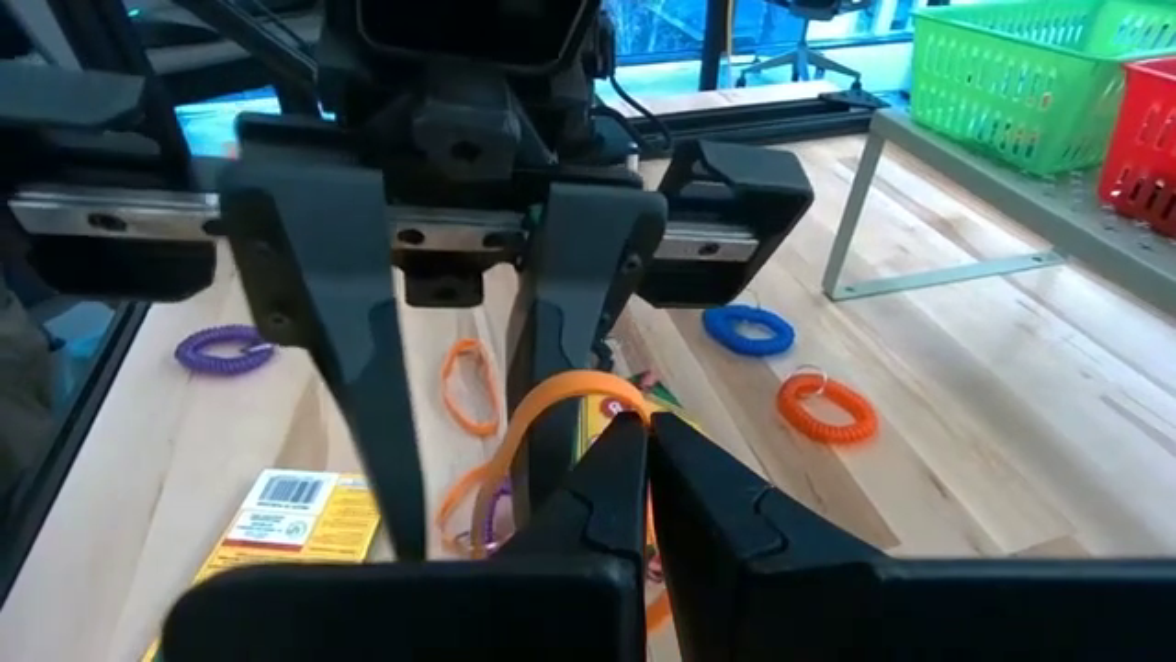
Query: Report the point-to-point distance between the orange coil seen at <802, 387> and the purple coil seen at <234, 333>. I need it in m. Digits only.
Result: 0.369
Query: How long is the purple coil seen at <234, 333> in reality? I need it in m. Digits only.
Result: 0.063
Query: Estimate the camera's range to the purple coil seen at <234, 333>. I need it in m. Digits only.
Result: 0.394
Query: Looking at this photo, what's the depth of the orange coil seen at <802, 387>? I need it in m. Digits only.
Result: 0.358
